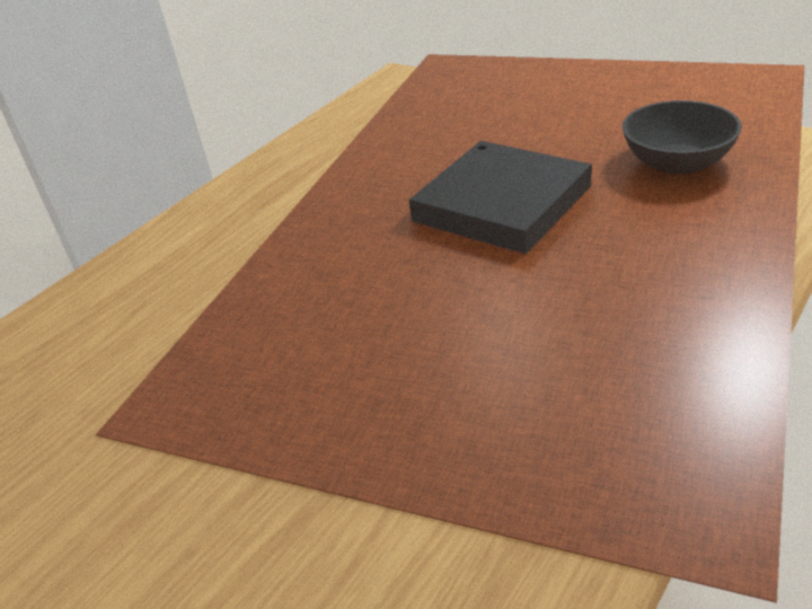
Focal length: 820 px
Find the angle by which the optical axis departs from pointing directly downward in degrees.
52 degrees.
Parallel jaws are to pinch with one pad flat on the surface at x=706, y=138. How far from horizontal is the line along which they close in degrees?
43 degrees.
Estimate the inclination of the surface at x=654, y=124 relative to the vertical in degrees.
31 degrees.
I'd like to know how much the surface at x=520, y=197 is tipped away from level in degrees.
0 degrees.
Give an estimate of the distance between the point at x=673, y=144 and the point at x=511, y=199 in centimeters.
17.6 cm.
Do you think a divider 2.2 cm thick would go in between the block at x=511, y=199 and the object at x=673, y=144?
Yes.
